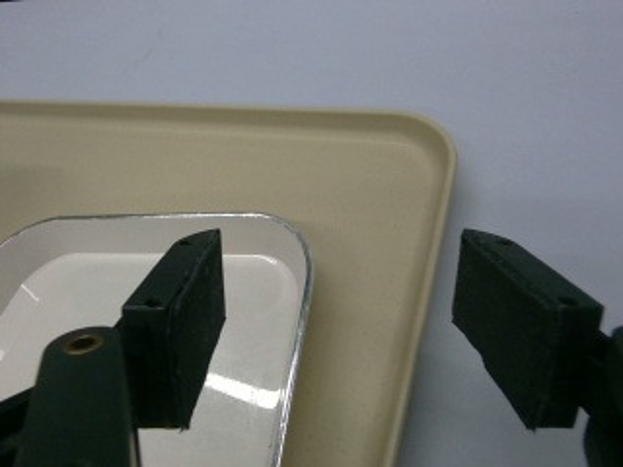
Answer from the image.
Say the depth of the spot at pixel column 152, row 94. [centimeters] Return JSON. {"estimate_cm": 28.5}
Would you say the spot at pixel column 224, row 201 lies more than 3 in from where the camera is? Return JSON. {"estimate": true}
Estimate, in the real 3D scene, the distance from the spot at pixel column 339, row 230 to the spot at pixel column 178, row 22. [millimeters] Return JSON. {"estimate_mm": 281}
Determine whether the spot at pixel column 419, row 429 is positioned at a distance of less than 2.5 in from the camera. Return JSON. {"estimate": false}
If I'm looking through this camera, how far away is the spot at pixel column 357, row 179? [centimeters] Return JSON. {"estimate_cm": 19.0}
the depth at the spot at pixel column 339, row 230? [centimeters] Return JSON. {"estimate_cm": 17.4}
